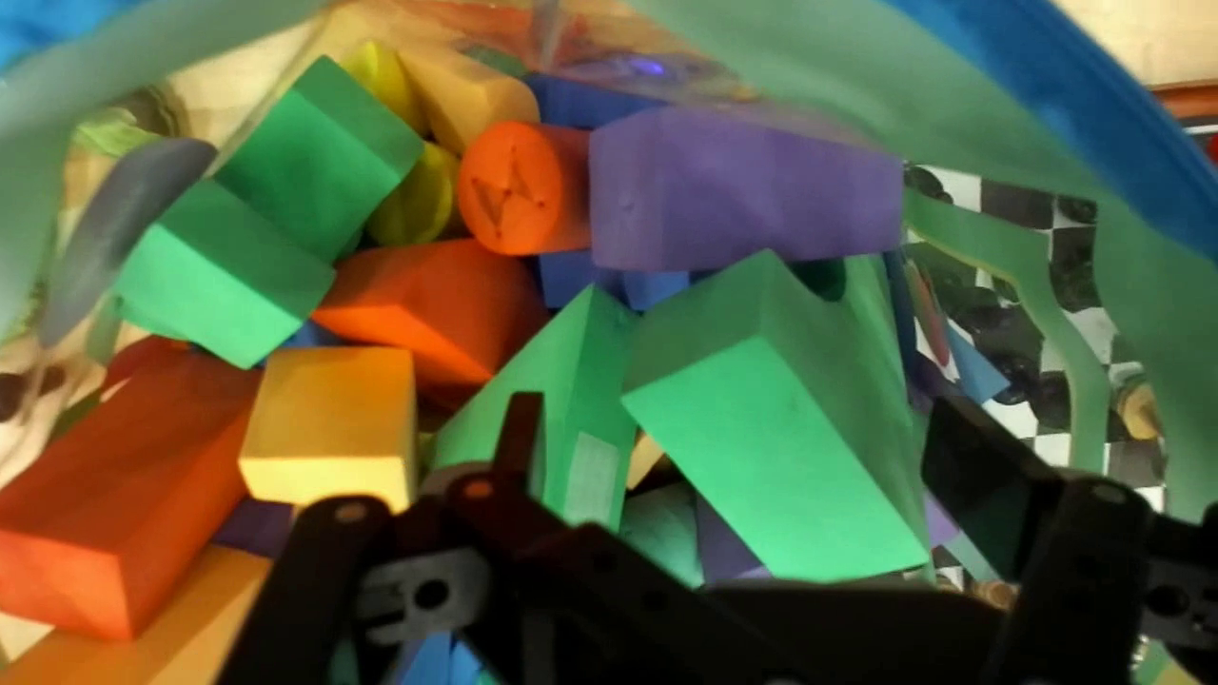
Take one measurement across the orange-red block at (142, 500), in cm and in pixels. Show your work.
Actual span ≈ 5.3 cm
Edges: (59, 437), (204, 546)
Span in the image = √((204 - 59)² + (546 - 437)²) = 181 px
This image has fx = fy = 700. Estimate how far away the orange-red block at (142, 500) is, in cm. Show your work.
Depth = focal length × actual span / span in the image = 700 × 5.3 / 181 = 20.5 cm
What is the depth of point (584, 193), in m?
0.201
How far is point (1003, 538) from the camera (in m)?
0.130
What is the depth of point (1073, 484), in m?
0.118
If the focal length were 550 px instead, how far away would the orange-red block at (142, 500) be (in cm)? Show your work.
Depth = focal length × actual span / span in the image = 550 × 5.3 / 181 = 16.1 cm
